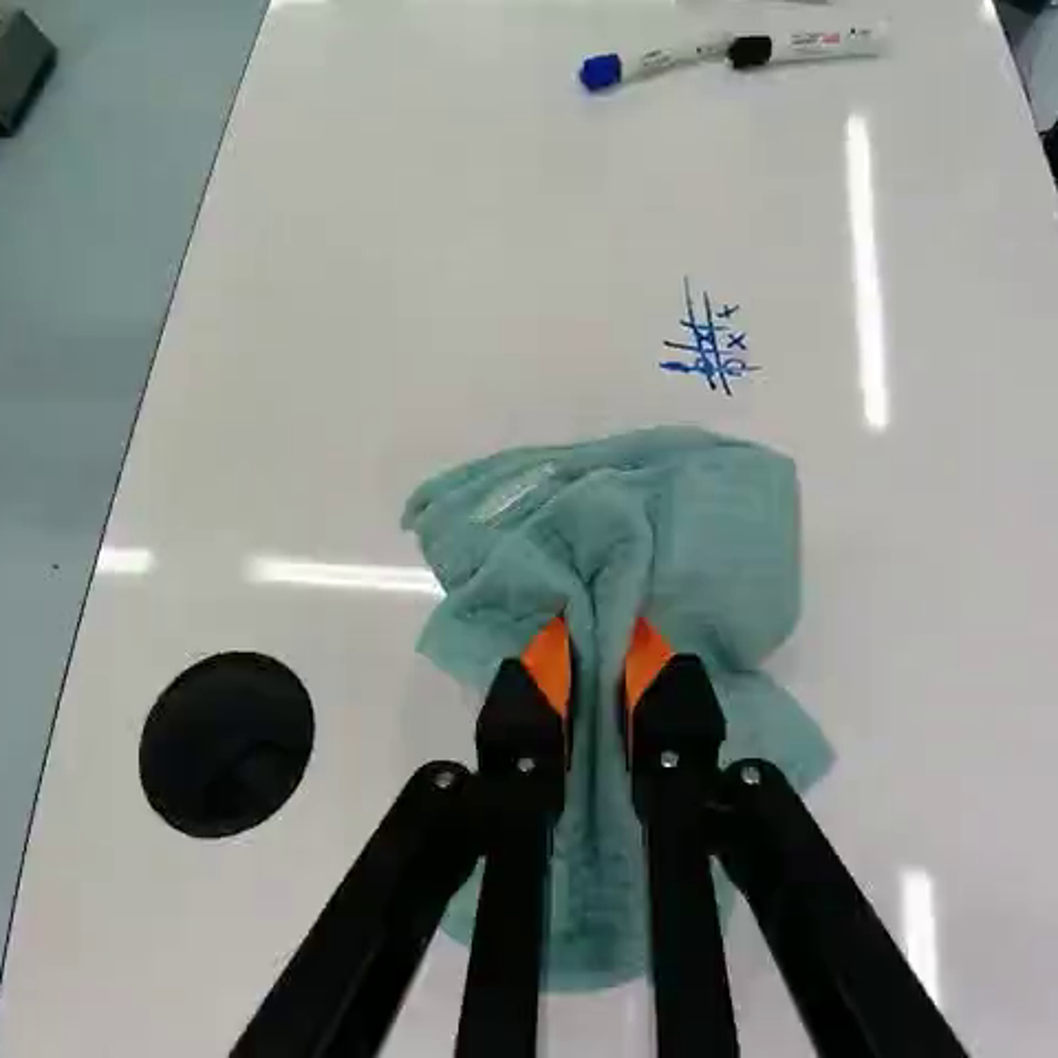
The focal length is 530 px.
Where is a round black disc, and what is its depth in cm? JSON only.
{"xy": [225, 741], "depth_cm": 26.9}
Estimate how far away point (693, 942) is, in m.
0.09
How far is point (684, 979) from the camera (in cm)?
8.4
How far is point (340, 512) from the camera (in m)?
0.30
